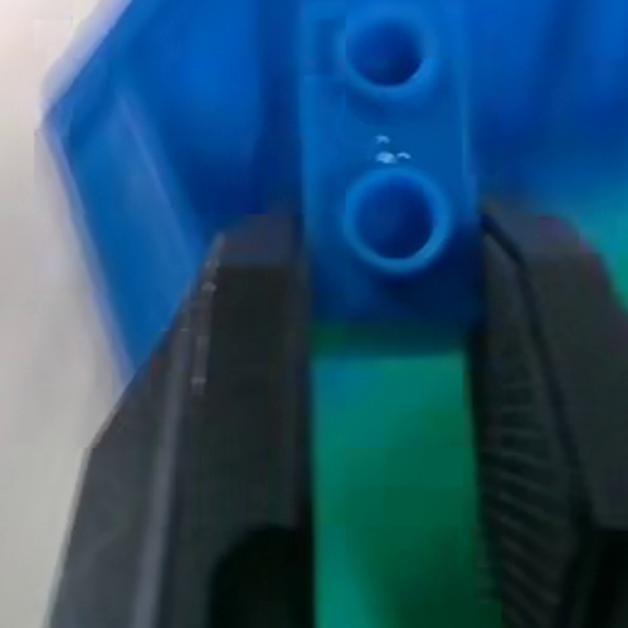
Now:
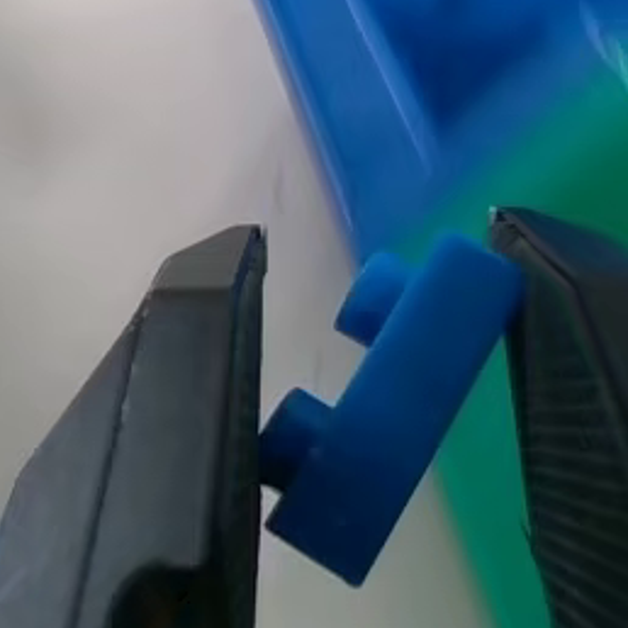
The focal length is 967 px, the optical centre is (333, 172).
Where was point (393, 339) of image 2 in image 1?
on the gripper
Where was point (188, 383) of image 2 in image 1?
on the gripper
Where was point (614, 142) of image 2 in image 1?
hidden
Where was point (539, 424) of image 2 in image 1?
on the gripper
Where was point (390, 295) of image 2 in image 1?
on the gripper
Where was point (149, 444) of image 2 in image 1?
on the gripper
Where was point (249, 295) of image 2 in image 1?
on the gripper
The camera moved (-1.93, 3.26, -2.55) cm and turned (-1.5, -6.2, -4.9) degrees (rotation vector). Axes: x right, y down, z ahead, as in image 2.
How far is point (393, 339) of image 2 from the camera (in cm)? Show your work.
Same point in image 1: it moves with the camera, so can't triangulate
Depth by eye ≈ 8.6 cm
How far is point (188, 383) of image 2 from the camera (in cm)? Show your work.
Same point in image 1: it moves with the camera, so can't triangulate
Depth by eye ≈ 6.8 cm
